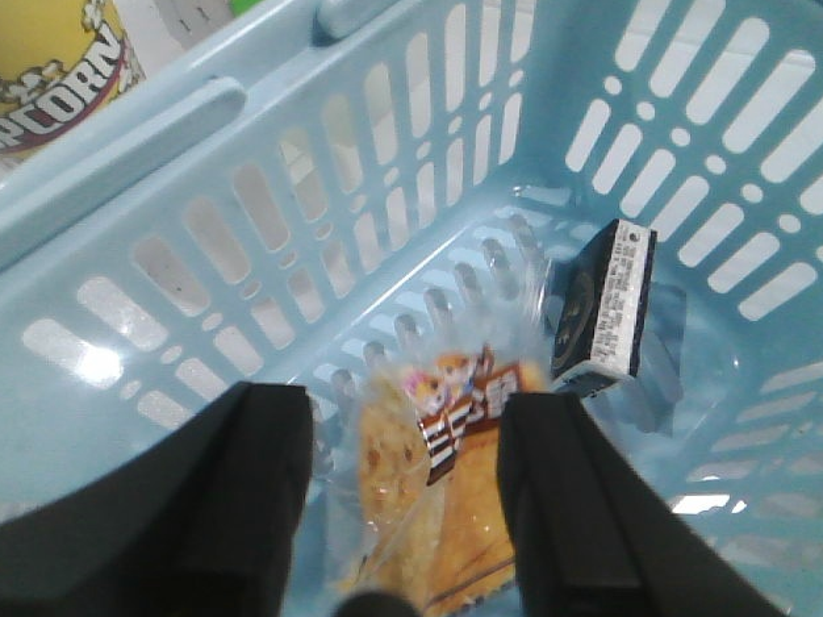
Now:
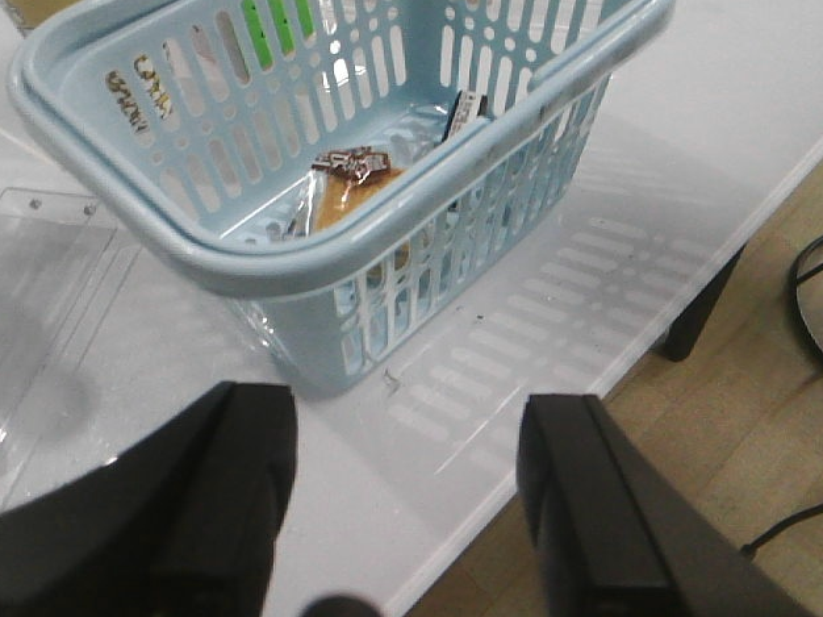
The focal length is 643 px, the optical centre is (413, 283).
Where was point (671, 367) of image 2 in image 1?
hidden
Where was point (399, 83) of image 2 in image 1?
[502, 161]
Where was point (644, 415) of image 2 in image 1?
hidden
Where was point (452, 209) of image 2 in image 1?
hidden
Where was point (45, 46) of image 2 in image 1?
out of view
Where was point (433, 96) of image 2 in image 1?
[549, 176]
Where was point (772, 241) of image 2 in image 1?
out of view
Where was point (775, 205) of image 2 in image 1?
out of view
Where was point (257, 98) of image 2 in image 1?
[296, 254]
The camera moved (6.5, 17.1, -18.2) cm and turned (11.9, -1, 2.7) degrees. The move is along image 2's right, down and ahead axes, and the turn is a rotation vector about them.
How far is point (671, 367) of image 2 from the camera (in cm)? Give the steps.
Match in image 1: hidden, so can't triangulate
Depth by eye ≈ 127.8 cm
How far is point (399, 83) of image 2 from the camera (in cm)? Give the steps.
Match in image 1: (502, 161)
Lens distortion: small
Without the rotation = (502, 161) rotated by (-11.9, 1, -2.7) degrees = (509, 292)
Shift in y = 292 - 83 = 209 px
Pixels from centre = 292 - 283 = 9 px
Depth = (focal length · move down - pixels from centre · move ahead) / shift = (643 · 17.1 - 9 · (-18.2)) / 209 = (10995.3 - (-163.8)) / 209 = 11159.1 / 209 = 53.4 cm
